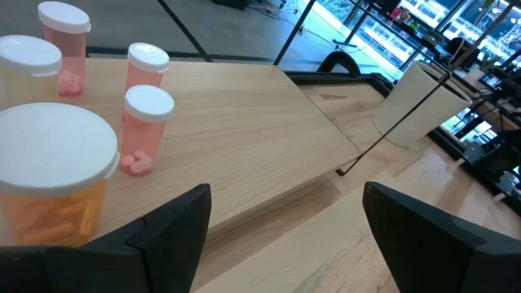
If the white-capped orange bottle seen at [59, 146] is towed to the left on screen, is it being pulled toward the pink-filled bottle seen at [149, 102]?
no
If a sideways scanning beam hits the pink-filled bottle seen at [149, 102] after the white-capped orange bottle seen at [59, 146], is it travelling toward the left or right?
right
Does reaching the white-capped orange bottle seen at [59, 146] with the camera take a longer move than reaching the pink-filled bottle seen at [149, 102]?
no
